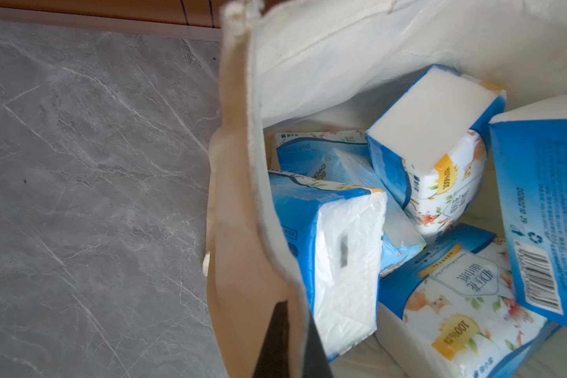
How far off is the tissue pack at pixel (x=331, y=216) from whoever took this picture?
The camera is 5.6 in from the tissue pack at pixel (x=331, y=216).
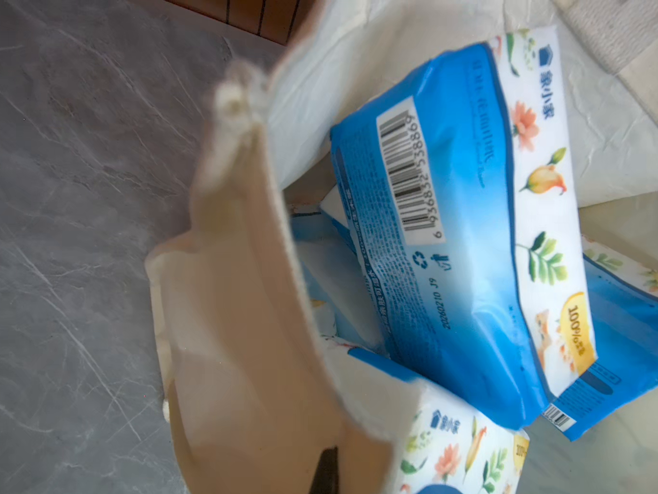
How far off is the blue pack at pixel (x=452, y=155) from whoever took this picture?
The camera is 4.0 in from the blue pack at pixel (x=452, y=155).
